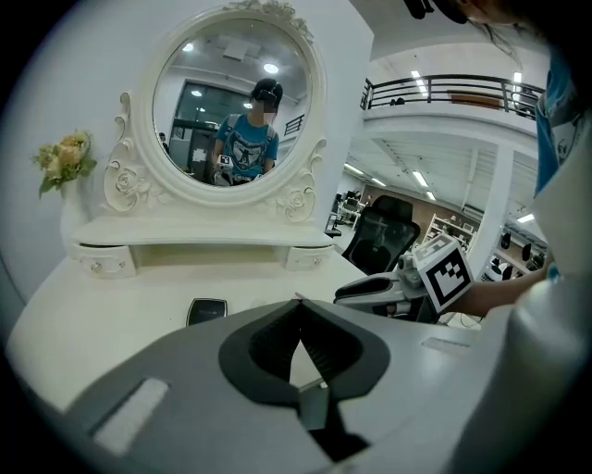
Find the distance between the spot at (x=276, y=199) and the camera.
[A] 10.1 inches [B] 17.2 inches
B
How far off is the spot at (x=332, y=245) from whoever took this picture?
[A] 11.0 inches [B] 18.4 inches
B
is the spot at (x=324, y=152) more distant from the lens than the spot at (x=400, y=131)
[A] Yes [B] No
B
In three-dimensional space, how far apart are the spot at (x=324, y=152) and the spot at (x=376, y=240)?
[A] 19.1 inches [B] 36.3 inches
B
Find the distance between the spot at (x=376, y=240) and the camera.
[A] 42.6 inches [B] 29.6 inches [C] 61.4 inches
A
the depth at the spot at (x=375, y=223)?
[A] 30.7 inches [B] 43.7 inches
B
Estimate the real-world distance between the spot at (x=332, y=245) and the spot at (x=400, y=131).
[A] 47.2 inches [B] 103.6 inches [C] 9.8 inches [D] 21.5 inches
B
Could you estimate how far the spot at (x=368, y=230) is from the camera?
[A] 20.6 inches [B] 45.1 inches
B
